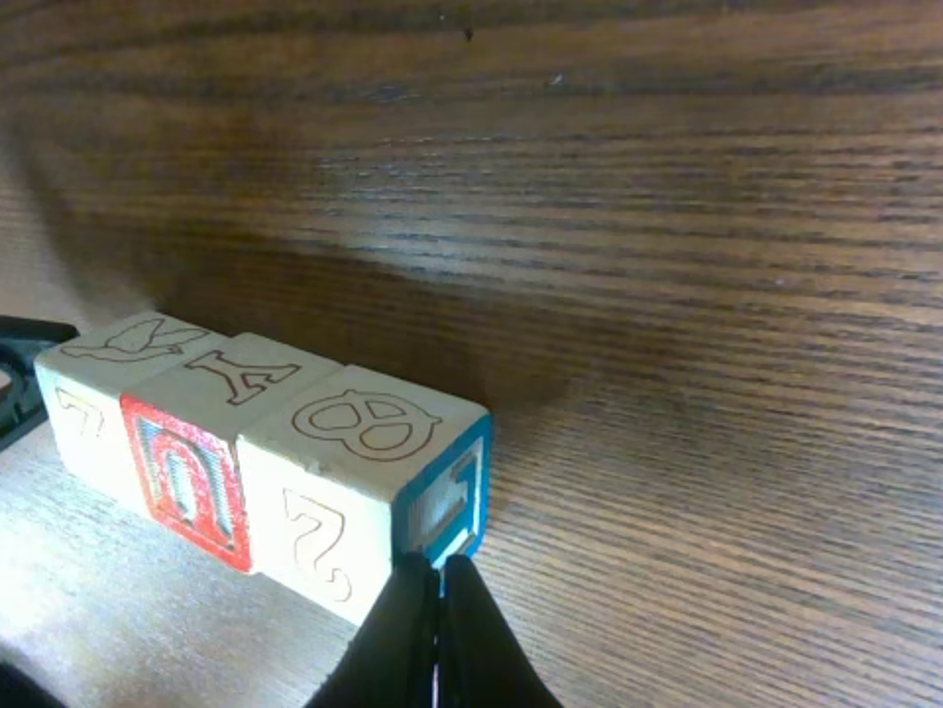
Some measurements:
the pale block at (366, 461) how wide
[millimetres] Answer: 46 millimetres
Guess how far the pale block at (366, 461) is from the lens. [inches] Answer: 3.7 inches
